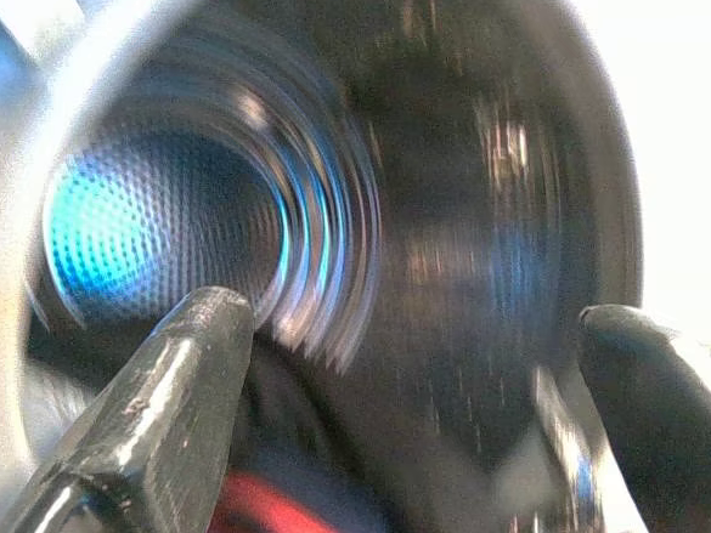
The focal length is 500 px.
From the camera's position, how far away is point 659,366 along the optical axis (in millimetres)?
70

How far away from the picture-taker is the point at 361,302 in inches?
27.98

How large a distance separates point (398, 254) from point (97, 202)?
1.250 ft

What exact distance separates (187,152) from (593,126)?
0.46m

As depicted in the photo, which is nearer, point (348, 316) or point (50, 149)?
point (50, 149)

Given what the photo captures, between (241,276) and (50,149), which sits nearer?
(50,149)

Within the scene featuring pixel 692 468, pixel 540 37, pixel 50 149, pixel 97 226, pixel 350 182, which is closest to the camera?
pixel 692 468

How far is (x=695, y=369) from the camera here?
0.07 meters

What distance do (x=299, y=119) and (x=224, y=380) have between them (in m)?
0.64

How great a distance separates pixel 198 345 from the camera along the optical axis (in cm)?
7.2

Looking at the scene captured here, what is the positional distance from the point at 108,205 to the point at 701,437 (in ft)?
1.99

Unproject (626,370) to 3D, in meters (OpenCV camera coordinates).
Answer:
(0.044, 0.017, 0.078)

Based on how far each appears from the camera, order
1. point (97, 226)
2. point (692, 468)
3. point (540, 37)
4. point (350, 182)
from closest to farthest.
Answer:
point (692, 468) → point (540, 37) → point (97, 226) → point (350, 182)

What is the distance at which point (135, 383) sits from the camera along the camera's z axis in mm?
64

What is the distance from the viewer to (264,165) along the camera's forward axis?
0.68m

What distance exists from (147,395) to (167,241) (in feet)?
1.99

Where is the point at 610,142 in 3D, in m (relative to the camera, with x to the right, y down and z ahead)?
(0.191, -0.093, 0.361)

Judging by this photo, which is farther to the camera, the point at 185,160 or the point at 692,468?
the point at 185,160

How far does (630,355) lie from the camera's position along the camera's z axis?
0.253ft

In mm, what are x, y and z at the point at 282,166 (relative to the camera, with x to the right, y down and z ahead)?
(-102, -140, 694)

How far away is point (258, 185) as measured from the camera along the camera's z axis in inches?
27.15

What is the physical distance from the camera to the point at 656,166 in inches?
13.93

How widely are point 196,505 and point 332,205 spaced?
0.67 m
